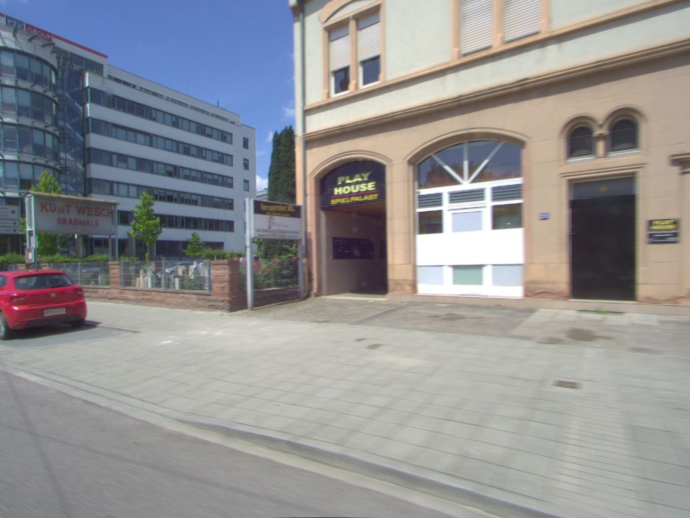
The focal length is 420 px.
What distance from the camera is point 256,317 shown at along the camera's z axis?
10228mm

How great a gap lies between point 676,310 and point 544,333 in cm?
305

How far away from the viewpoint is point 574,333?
24.0 feet

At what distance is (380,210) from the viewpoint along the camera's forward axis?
46.0ft

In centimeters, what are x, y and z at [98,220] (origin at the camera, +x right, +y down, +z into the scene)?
(-1286, -194, 2138)

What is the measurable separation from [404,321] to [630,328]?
152 inches

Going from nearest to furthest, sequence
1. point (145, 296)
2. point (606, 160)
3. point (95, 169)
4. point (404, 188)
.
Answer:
point (606, 160), point (404, 188), point (145, 296), point (95, 169)

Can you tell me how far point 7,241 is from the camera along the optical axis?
38127 millimetres

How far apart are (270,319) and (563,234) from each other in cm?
675

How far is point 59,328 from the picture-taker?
32.1 ft

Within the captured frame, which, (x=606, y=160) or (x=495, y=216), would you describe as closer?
(x=606, y=160)

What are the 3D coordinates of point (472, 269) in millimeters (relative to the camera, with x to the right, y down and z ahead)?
(3176, 262, 10865)

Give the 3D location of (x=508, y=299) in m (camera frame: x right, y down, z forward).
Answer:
(3.82, 0.91, 10.18)

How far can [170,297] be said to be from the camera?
40.5 feet

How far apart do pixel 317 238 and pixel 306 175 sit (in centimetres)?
194

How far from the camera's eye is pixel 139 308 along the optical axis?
12.5 metres

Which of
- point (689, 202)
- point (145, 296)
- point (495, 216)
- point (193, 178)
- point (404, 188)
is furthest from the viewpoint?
point (193, 178)

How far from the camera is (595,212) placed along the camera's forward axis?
30.7ft

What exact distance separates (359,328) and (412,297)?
10.9 ft

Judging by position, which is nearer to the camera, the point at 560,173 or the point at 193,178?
the point at 560,173

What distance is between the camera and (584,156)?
947cm

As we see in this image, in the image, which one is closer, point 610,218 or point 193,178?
point 610,218

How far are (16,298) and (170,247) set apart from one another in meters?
45.9
